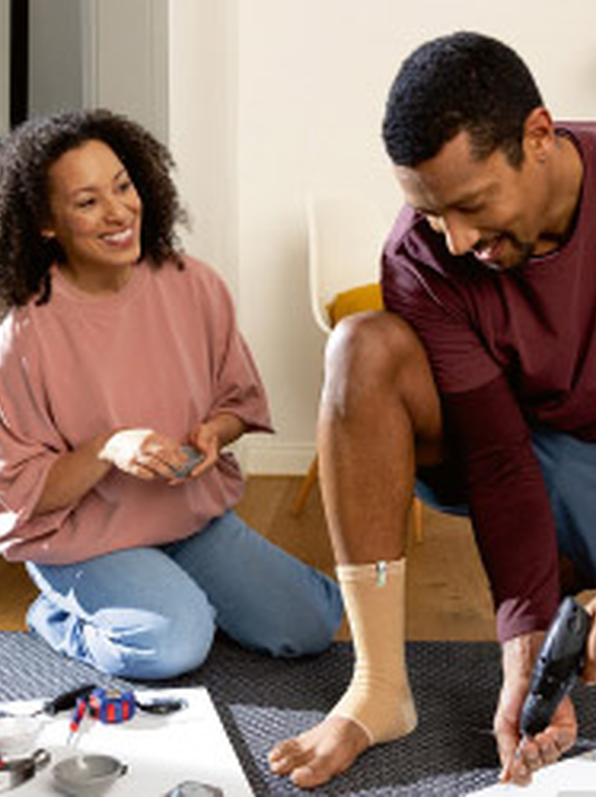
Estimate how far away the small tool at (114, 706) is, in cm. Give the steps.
Edge pixels: (86, 701), (136, 705)
Physical size parallel to the image plane ≈ 5.6 cm
Size in the image = √((136 − 86)² + (705 − 701)²) = 50 px
Focal length ≈ 1360 px
Depth = focal length × physical size ÷ size in the image = 1360 × 5.6 ÷ 50 = 152.3 cm
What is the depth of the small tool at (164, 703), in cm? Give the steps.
Edge pixels: (135, 704), (187, 704)
Physical size parallel to the image plane ≈ 6.0 cm
Size in the image = 187 − 135 = 52 px
Depth = focal length × physical size ÷ size in the image = 1360 × 6.0 ÷ 52 = 156.9 cm
